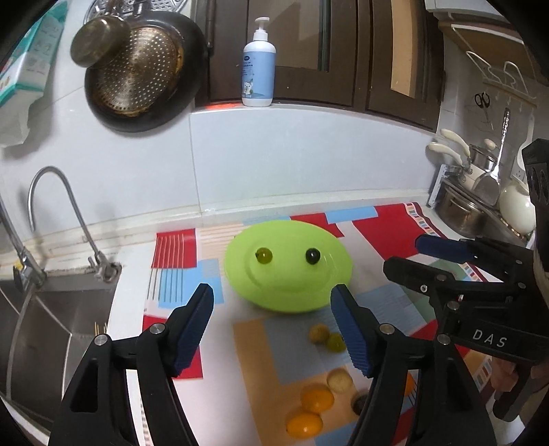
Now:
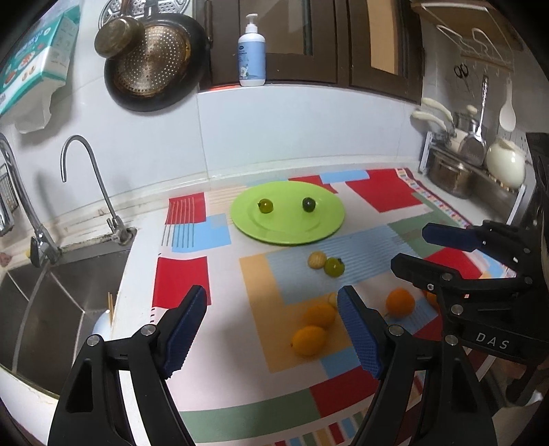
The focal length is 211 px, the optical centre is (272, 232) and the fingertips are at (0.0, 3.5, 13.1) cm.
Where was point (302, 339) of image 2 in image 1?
[297, 427]
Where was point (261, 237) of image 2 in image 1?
[258, 301]
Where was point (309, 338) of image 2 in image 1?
[305, 427]
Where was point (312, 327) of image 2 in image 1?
[308, 415]
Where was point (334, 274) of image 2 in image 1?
[335, 351]
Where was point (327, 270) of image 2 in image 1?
[329, 346]
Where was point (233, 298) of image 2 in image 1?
[225, 373]
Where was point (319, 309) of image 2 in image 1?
[317, 392]
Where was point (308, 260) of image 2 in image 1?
[309, 333]
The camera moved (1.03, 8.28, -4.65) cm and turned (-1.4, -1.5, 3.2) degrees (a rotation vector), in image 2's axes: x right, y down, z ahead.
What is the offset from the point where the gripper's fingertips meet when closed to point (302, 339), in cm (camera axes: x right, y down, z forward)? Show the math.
Same point in image 1: (297, 427)
Lens distortion: too large to triangulate
Estimated depth: about 19.2 cm
Right of the camera: about 3.0 cm
Down from the camera: about 10.8 cm
Offset = (right, down, depth) - fingertips = (3.0, 10.8, 19.2) - (0.0, 3.5, 13.1) = (3.0, 7.3, 6.1) cm
Between the fingers? no
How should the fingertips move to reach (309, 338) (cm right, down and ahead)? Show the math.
Same point in image 1: (305, 427)
Lens distortion: too large to triangulate
Estimated depth: about 19.1 cm
Right of the camera: about 3.8 cm
Down from the camera: about 10.6 cm
Offset = (right, down, depth) - fingertips = (3.8, 10.6, 19.1) - (0.0, 3.5, 13.1) = (3.8, 7.1, 6.0) cm
Between the fingers? no
